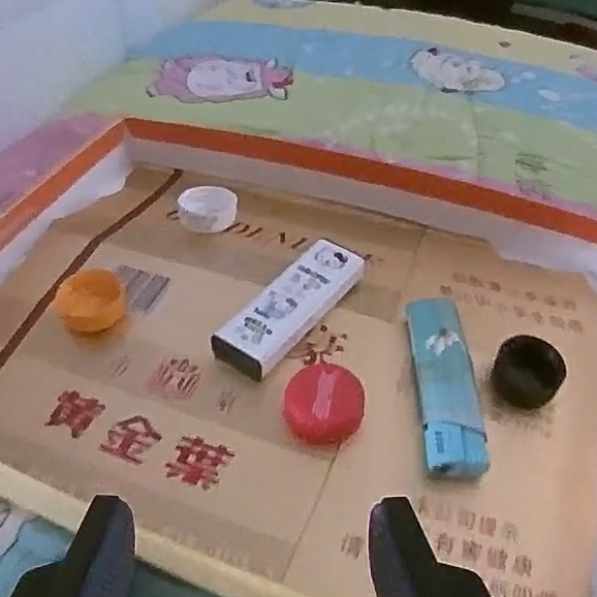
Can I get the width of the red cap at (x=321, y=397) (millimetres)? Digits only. 30
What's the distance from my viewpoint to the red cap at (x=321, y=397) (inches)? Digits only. 9.1
